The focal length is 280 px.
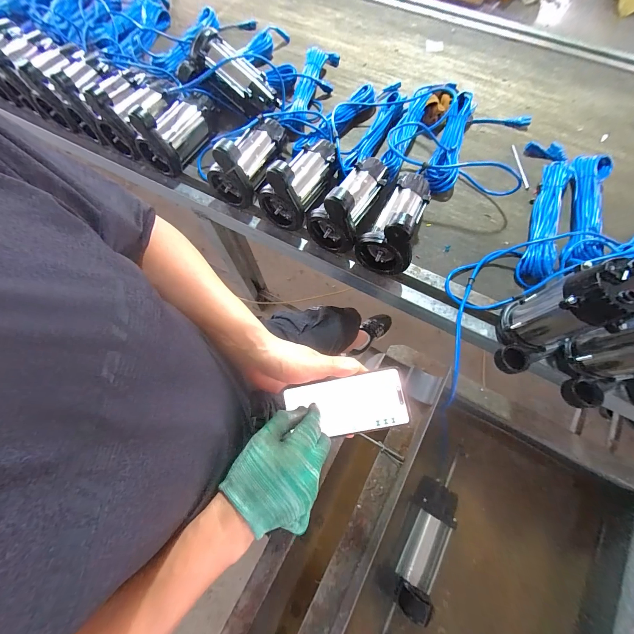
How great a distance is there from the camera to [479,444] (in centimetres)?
68.3

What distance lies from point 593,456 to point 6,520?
0.787m

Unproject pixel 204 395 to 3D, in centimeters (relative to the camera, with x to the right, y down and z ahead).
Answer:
(-11.4, 8.0, 28.2)

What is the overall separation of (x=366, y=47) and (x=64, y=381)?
1.302 m

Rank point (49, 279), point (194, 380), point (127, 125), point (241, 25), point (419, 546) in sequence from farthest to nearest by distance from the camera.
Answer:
point (241, 25) > point (127, 125) > point (419, 546) > point (194, 380) > point (49, 279)

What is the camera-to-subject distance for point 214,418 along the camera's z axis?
0.289 meters

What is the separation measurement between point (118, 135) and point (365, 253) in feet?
2.473

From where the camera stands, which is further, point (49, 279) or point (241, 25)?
point (241, 25)

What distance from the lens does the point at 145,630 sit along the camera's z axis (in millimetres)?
250

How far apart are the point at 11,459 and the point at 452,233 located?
81.4 cm

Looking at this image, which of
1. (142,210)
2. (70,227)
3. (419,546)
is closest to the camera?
(70,227)

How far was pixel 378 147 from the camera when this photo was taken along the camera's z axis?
797mm

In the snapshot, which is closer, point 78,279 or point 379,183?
point 78,279

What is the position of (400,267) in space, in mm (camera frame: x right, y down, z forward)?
(181, -107, 607)

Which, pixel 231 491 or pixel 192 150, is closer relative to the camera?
pixel 231 491

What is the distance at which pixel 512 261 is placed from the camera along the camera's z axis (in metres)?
0.679

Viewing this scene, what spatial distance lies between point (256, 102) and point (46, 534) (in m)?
0.992

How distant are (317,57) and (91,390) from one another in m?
1.154

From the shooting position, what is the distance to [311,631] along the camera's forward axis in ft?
1.507

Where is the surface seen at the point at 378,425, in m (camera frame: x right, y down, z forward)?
(0.081, 0.142, 0.365)

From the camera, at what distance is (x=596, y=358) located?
1.732 feet

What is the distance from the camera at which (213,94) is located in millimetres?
817

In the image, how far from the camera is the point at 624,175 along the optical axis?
30.58 inches
